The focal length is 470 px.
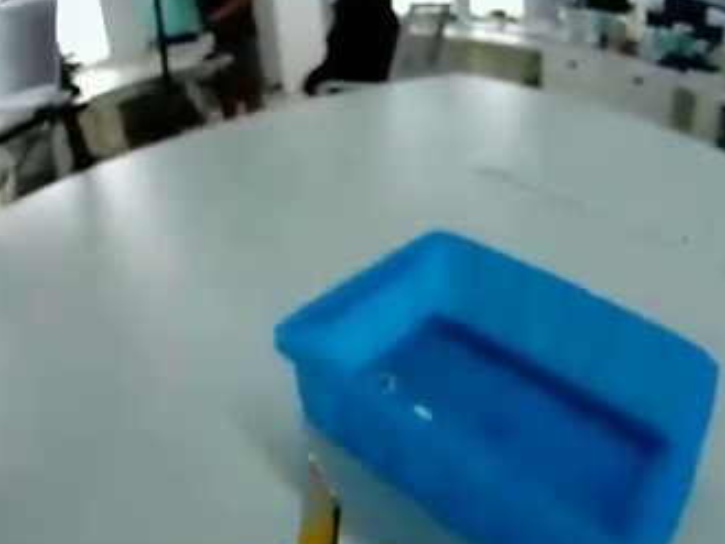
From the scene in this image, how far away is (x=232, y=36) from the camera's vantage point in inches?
82.45

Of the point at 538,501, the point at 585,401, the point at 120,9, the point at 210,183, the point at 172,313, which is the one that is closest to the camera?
the point at 538,501

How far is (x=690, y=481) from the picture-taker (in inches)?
4.71

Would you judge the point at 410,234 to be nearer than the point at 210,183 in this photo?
Yes

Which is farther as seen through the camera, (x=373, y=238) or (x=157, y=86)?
(x=157, y=86)

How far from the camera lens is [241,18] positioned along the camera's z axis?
81.28 inches

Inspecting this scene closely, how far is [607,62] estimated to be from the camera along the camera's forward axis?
2038 mm

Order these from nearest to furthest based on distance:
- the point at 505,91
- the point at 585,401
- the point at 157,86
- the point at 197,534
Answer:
the point at 197,534
the point at 585,401
the point at 505,91
the point at 157,86

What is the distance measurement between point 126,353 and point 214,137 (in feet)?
1.571

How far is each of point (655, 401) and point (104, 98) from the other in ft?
6.461

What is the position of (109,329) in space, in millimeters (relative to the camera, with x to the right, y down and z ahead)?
(-169, 36, 279)

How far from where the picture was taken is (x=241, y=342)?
26.6 centimetres

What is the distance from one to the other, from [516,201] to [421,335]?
0.749 ft

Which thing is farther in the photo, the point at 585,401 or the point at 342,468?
the point at 585,401

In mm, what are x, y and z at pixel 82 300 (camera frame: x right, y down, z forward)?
(-210, 18, 308)

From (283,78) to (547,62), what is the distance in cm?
235.5

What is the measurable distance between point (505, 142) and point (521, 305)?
42.1 cm

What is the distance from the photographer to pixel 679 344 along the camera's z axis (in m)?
0.178

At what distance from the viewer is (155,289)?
1.042ft

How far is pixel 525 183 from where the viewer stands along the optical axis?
46.9 cm

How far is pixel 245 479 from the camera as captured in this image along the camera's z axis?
0.613 ft

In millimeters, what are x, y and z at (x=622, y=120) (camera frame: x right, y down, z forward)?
(513, -307, 785)

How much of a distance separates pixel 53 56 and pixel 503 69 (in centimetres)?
336.9
